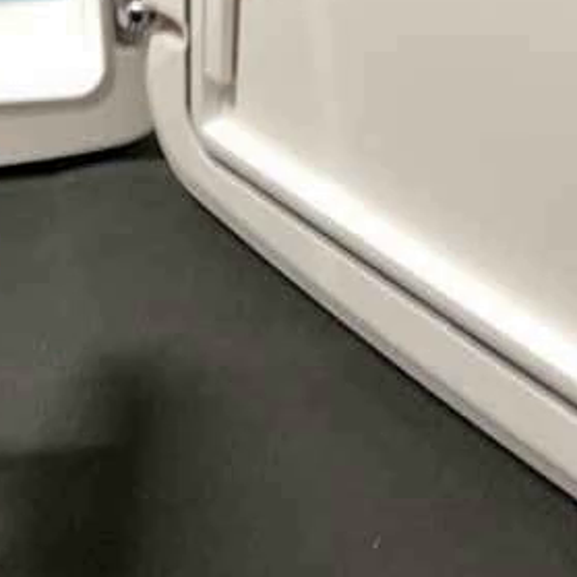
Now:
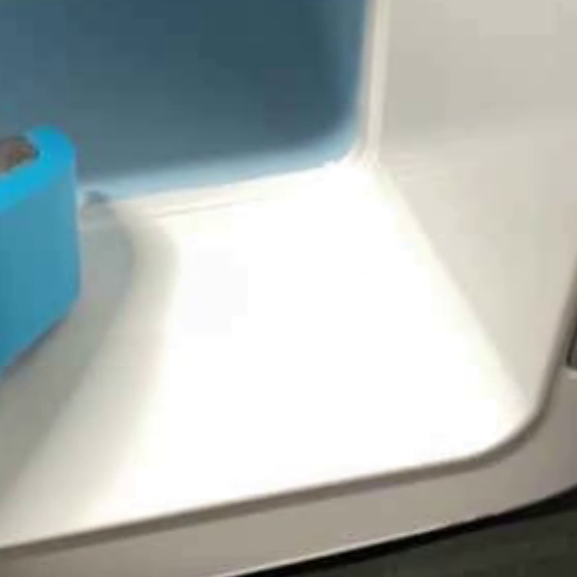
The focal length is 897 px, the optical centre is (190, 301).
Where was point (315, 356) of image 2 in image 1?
[19, 65]
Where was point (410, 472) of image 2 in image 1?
[49, 103]
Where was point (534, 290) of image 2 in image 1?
[98, 7]
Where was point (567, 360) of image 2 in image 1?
[116, 41]
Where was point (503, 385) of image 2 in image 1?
[96, 66]
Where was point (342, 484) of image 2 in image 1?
[14, 104]
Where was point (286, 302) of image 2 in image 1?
[13, 49]
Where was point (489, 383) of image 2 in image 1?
[92, 68]
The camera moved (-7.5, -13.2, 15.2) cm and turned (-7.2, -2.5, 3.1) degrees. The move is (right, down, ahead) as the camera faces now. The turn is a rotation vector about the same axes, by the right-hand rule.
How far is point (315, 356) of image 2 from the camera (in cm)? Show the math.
In image 1: (19, 65)
Lens distortion: small
Without the rotation = (19, 65) rotated by (7.2, 2.5, -3.1) degrees = (37, -49)
Shift in y = -49 - 356 = -405 px
Pixels from centre = -49 - 301 = -350 px
Depth = (focal length * move down - pixels from centre * move ahead) / shift = (897 * (-13.2) - (-350) * 15.2) / (-405) = (-11840.4 - (-5320)) / (-405) = -6520.4 / (-405) = 16.1 cm
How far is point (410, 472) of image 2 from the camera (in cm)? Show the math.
In image 1: (49, 103)
Lens distortion: small
Without the rotation = (49, 103) rotated by (7.2, 2.5, -3.1) degrees = (71, -10)
Shift in y = -10 - 472 = -482 px
Pixels from centre = -10 - 301 = -311 px
Depth = (focal length * move down - pixels from centre * move ahead) / shift = (897 * (-13.2) - (-311) * 15.2) / (-482) = (-11840.4 - (-4727.2)) / (-482) = -7113.2 / (-482) = 14.8 cm
